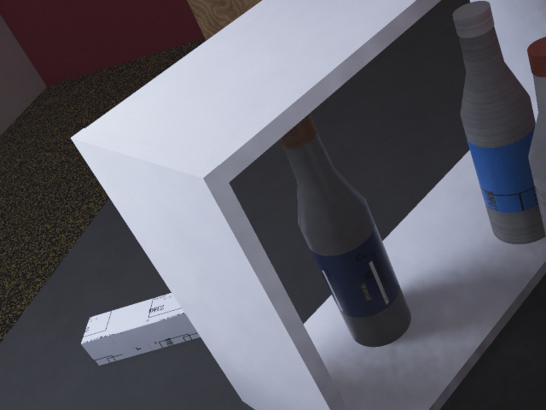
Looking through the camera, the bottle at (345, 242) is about 21.7in away.
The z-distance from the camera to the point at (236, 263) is 16.1in.
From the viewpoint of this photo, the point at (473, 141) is 23.7in away.
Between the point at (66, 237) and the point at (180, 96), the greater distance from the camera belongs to the point at (66, 237).
